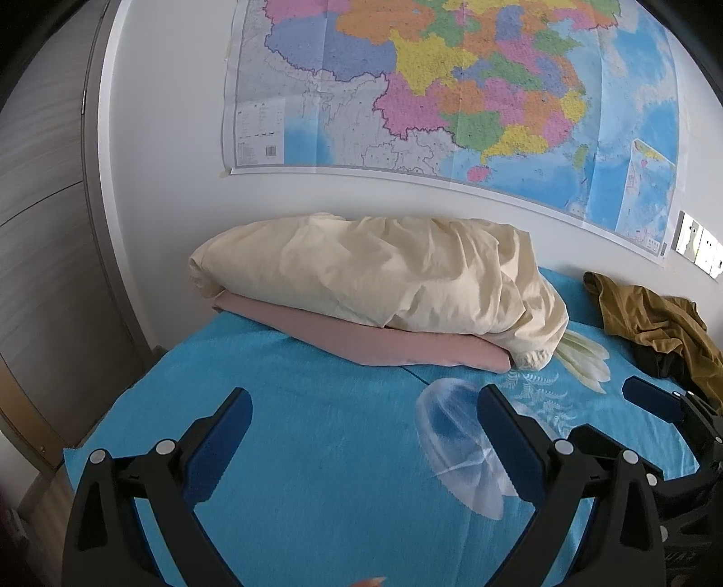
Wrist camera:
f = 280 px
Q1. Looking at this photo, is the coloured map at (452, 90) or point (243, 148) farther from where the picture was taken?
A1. Point (243, 148) lies farther out.

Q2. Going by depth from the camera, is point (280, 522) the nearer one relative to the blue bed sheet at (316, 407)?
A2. Yes

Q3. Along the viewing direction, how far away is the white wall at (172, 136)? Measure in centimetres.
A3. Estimated at 49.8 centimetres.

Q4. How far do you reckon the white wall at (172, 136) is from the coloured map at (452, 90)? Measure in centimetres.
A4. Close to 67.4 centimetres.

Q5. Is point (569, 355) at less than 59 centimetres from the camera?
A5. Yes

